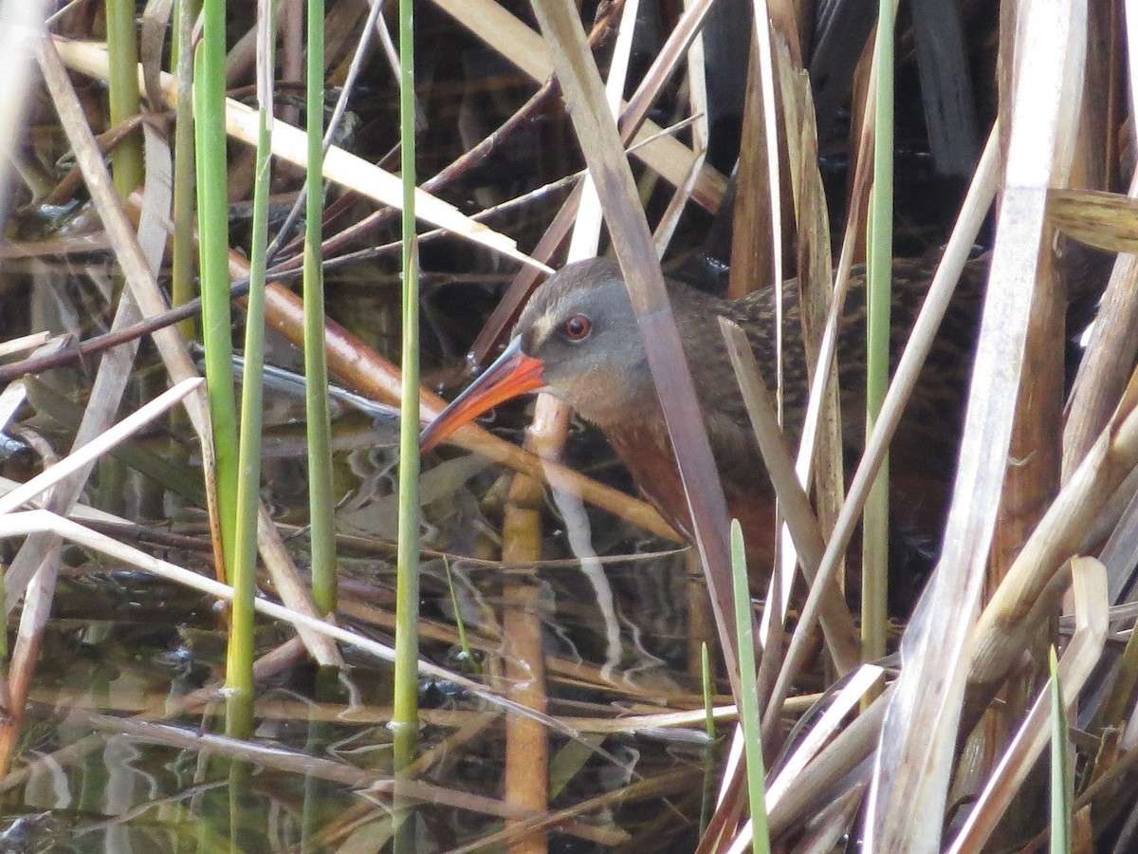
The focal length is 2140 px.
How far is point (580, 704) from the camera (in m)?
0.547
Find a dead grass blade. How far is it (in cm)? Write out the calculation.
Location: (334, 158)
Endpoints: (53, 39), (545, 268)
Span in pixels = √((545 - 53)² + (268 - 39)²) = 543 px
Actual span ≈ 15.2 cm
Distance = focal length × actual span / span in pixels = 2140 × 15.2 / 543 = 59.9 cm
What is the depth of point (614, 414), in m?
0.605
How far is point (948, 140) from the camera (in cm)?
69.9
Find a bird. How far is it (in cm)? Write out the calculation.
Location: (630, 412)
Endpoints: (484, 371), (962, 399)
Span in pixels = √((962 - 484)² + (399 - 371)²) = 479 px
Actual span ≈ 13.4 cm
Distance = focal length × actual span / span in pixels = 2140 × 13.4 / 479 = 59.9 cm
